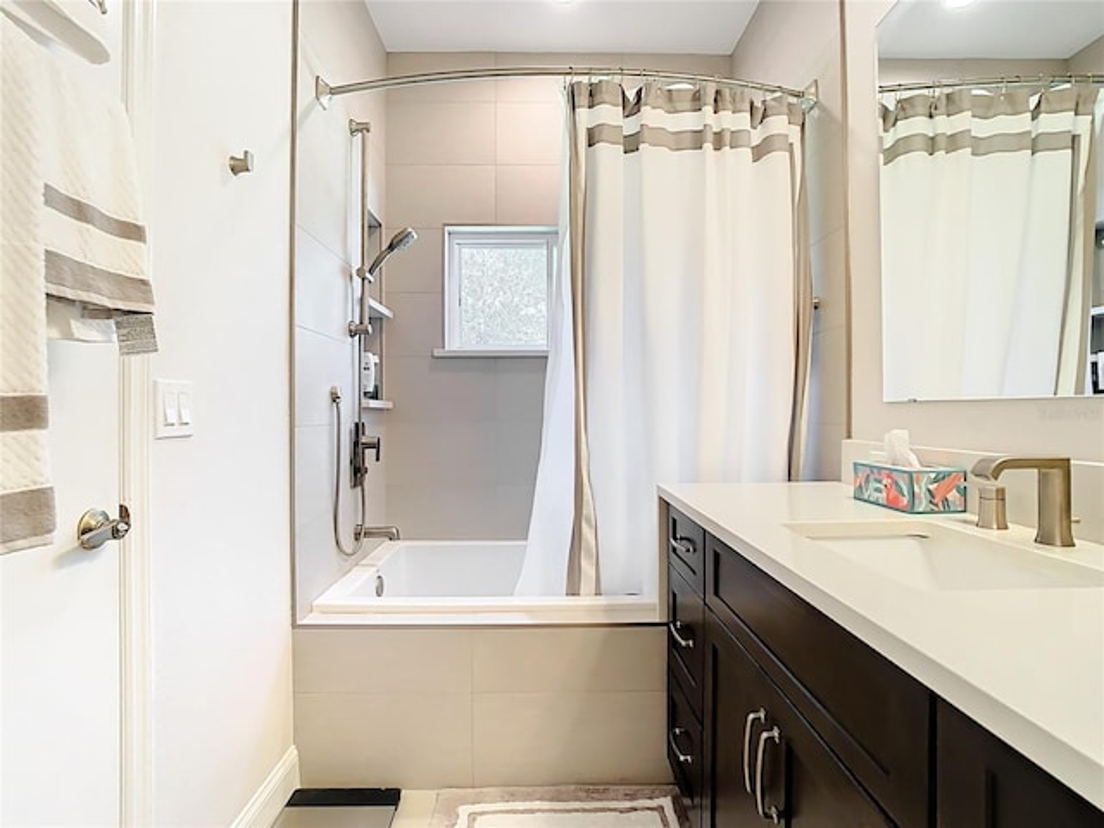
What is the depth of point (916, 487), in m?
1.33
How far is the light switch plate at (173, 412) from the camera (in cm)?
124.7
